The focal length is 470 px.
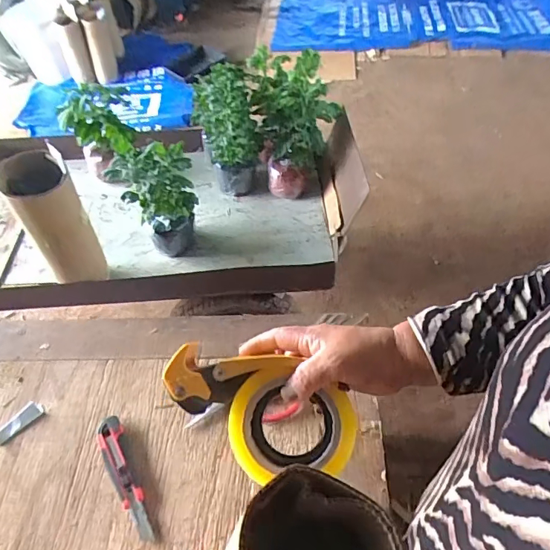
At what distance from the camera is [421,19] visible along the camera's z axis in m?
2.42

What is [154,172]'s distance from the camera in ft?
3.38

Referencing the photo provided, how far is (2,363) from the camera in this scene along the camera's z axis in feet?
2.60

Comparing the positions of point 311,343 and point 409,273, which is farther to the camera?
point 409,273

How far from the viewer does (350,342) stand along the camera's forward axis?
15.69 inches

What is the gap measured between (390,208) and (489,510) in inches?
66.45

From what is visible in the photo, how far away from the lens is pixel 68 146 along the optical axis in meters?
1.27

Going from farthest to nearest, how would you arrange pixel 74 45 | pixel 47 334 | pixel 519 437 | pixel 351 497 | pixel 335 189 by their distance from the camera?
1. pixel 74 45
2. pixel 335 189
3. pixel 47 334
4. pixel 351 497
5. pixel 519 437

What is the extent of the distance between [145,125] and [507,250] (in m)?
1.56

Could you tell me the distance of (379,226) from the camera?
175.1cm

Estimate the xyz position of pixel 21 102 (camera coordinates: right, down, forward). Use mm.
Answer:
(-1191, -813, 2200)

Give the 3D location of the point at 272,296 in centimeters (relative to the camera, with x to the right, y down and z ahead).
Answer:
(-0.6, 5.2, 114.5)

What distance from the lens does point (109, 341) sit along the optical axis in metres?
0.81

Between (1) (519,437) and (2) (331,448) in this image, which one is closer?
(1) (519,437)

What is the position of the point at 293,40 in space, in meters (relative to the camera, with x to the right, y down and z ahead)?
(0.093, -1.201, 2.393)

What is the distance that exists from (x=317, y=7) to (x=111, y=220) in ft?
6.06

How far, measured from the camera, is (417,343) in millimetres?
394

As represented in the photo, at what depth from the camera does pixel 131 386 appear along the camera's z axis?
0.75 m

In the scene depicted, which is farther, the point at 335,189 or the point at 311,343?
the point at 335,189

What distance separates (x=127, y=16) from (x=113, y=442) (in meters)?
2.14

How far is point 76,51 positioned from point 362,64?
1319 millimetres

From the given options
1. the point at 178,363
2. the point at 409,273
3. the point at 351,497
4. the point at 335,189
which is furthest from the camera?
the point at 409,273

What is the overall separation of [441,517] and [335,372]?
0.15m
